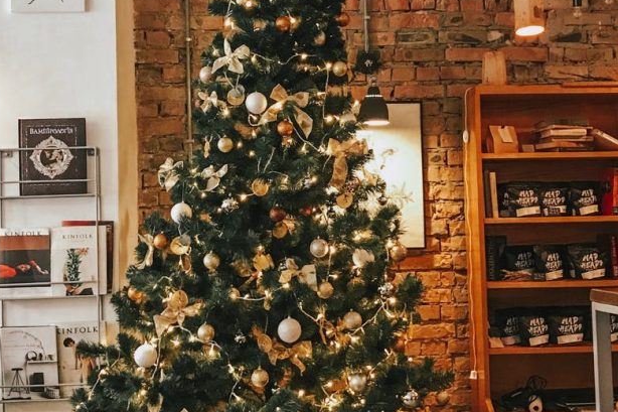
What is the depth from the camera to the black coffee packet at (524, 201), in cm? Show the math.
Opposite edges: (502, 201), (540, 201)
True size parallel to the image plane ≈ 17.2 cm
Size in the image = 540 - 502 = 38 px
Focal length ≈ 870 px
Distance = focal length · true size / size in the image = 870 · 17.2 / 38 = 393.8 cm
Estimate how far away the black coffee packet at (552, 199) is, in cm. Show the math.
Opposite edges: (553, 185), (553, 216)
True size parallel to the image plane ≈ 14.4 cm
Size in the image = 216 - 185 = 31 px
Distance = focal length · true size / size in the image = 870 · 14.4 / 31 = 404.1 cm
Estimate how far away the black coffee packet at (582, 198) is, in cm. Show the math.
Opposite edges: (584, 185), (584, 216)
True size parallel to the image plane ≈ 14.1 cm
Size in the image = 216 - 185 = 31 px
Distance = focal length · true size / size in the image = 870 · 14.1 / 31 = 395.7 cm
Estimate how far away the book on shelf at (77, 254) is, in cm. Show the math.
Opposite edges: (87, 220), (87, 294)
True size parallel to the image plane ≈ 30.0 cm
Size in the image = 294 - 220 = 74 px
Distance = focal length · true size / size in the image = 870 · 30.0 / 74 = 352.7 cm
